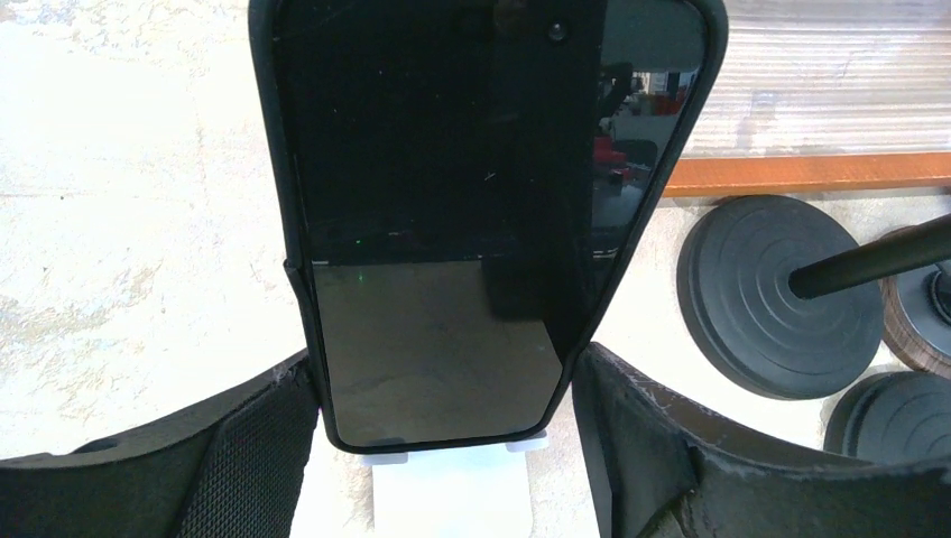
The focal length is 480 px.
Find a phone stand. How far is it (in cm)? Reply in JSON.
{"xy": [450, 492], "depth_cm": 20.3}
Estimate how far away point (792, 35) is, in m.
0.32
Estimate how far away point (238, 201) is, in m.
0.23
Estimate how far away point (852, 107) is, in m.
0.31
